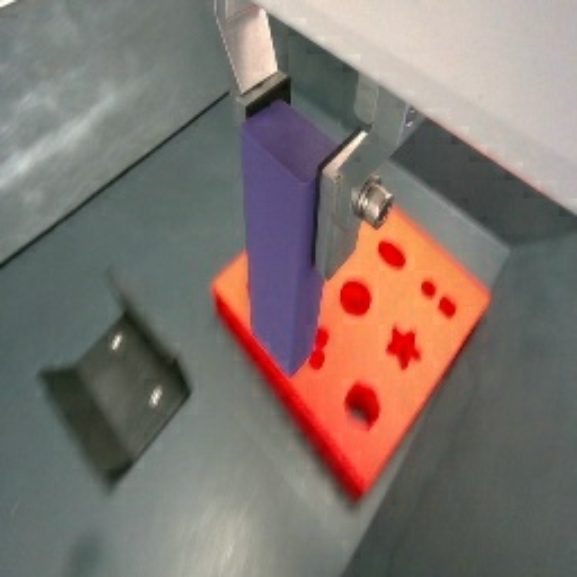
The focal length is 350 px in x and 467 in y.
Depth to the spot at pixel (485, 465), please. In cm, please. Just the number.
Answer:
31.0
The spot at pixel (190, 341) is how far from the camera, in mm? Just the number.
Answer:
428
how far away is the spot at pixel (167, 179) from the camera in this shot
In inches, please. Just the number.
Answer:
21.4
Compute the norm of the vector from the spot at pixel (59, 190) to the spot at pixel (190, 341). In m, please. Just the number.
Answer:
0.266
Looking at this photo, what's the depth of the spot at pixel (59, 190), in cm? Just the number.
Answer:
49.8
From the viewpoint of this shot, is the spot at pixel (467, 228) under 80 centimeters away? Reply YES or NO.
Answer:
YES
